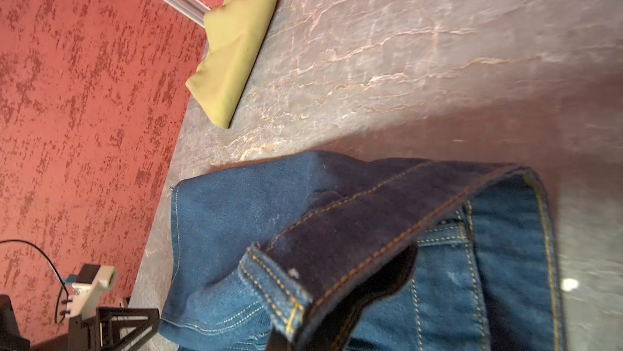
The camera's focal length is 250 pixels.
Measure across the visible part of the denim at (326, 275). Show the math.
Actual size ≈ 44.1 cm
Opposite edges: (173, 273), (557, 279)
Apparent size = √((557 − 173)² + (279 − 273)²) = 384 px
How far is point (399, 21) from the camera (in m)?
0.244
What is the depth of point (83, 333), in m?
0.328
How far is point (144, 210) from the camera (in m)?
0.655
